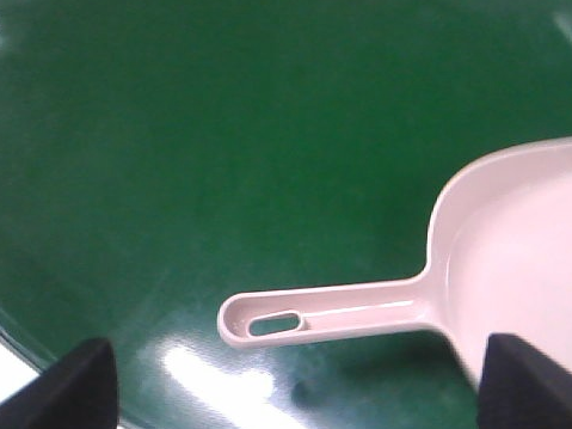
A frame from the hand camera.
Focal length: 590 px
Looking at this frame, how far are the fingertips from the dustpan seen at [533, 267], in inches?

That's about 13.0 in.

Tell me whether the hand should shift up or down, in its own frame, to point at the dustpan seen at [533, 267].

The gripper should go down.

